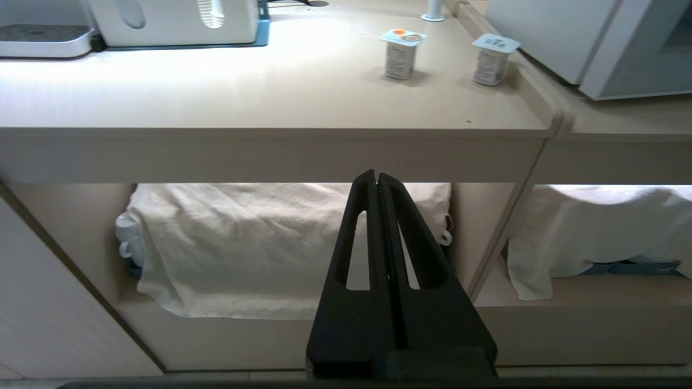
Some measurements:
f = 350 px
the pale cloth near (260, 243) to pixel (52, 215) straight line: 380mm
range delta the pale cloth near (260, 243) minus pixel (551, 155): 280mm
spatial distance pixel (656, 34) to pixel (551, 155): 194mm
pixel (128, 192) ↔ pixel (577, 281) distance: 1130mm
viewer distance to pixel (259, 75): 580mm
